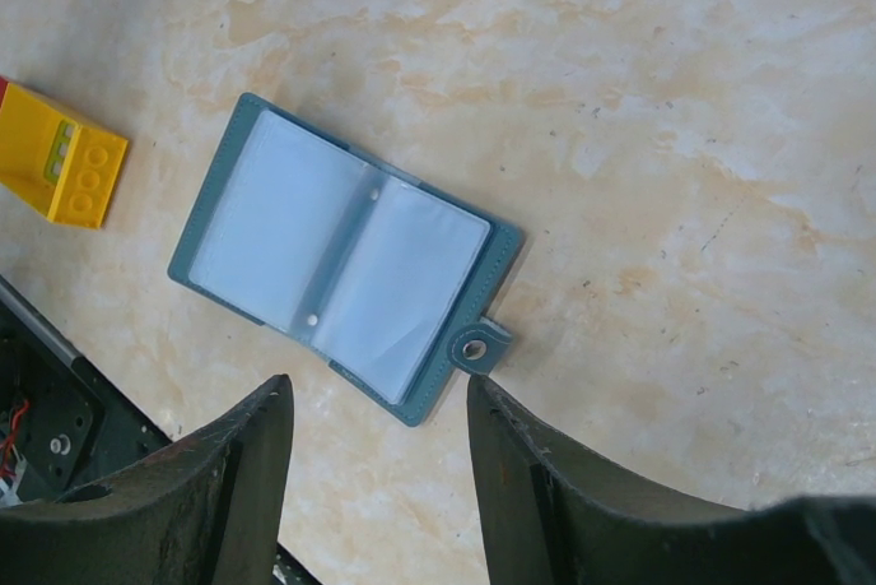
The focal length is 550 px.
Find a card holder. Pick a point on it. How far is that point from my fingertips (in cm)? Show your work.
Where the fingertips would meet: pixel (380, 385), depth: about 14.9 cm
Card holder: pixel (359, 261), depth: about 27.2 cm
Ahead = object depth - fingertip depth = 27.2 - 14.9 = 12.3 cm
Right of the fingertips: about -1.4 cm
Down from the fingertips: about -4.4 cm
Straight-line distance = sqrt(ahead^2 + right^2 + down^2) = sqrt(12.3^2 + (-1.4)^2 + (-4.4)^2) = 13.1 cm
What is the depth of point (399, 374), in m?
0.260
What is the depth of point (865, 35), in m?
0.195
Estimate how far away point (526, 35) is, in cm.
24.8
